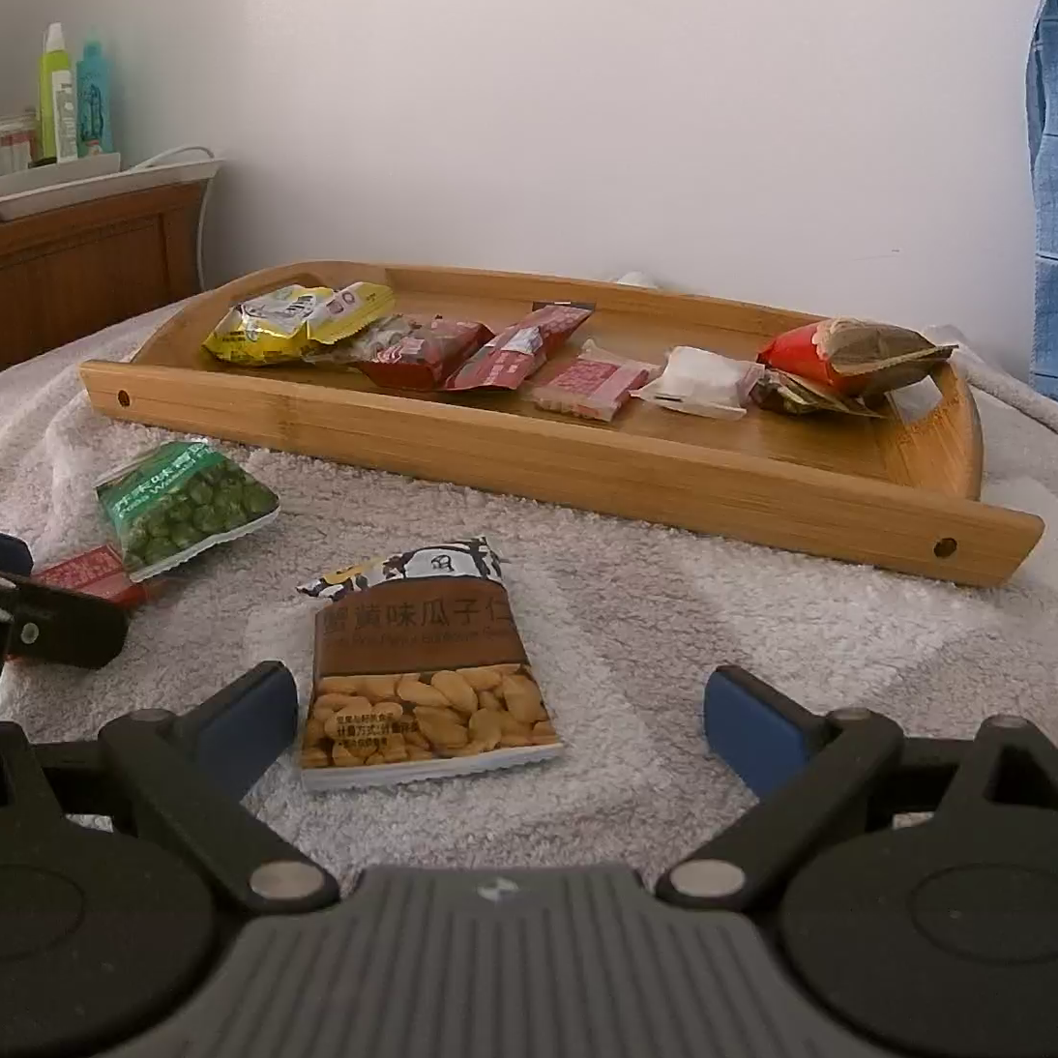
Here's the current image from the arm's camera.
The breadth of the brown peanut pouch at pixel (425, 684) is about 0.047 metres.
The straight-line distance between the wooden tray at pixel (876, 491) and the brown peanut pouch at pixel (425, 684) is 0.137 metres.
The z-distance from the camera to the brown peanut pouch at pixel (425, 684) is 0.151 metres.
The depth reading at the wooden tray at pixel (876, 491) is 0.189 metres.
